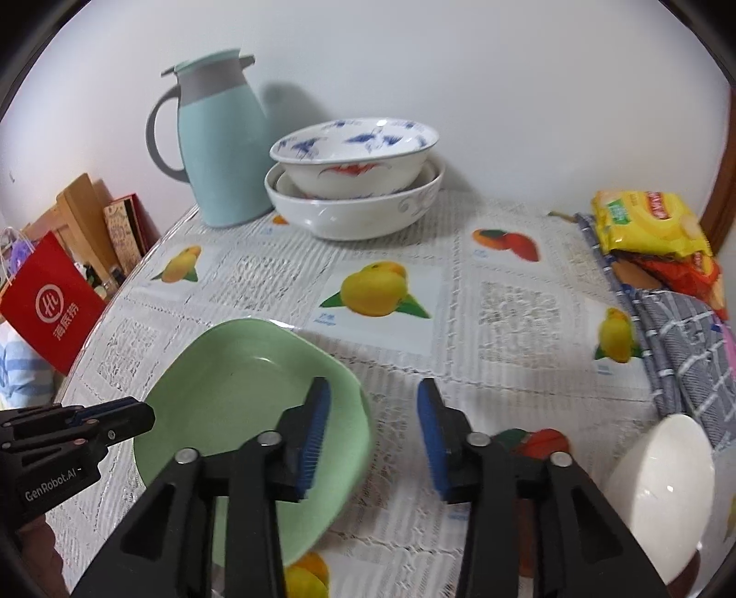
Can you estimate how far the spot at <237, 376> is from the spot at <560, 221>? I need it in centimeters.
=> around 43.3cm
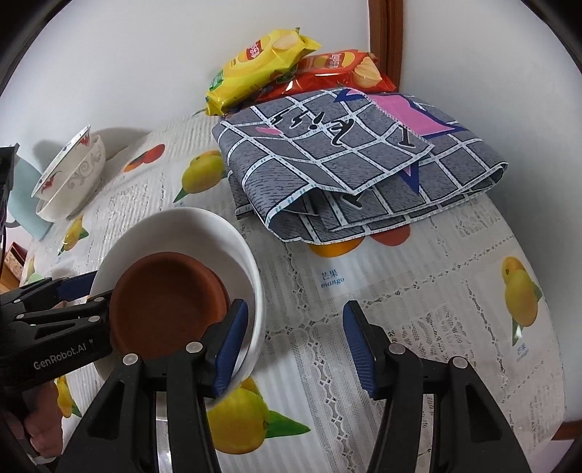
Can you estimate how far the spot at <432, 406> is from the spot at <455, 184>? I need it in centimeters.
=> around 17.4cm
